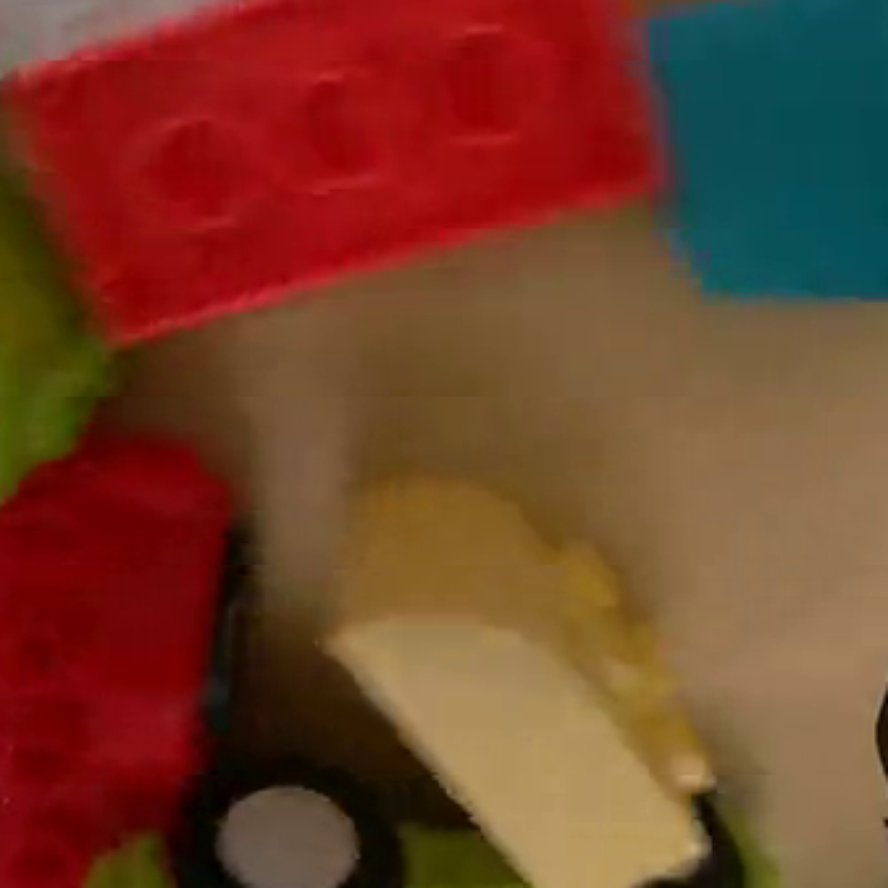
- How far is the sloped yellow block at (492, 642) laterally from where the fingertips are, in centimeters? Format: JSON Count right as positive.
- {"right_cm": 1.2}
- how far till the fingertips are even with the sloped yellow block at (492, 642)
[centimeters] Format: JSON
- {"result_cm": 1.6}
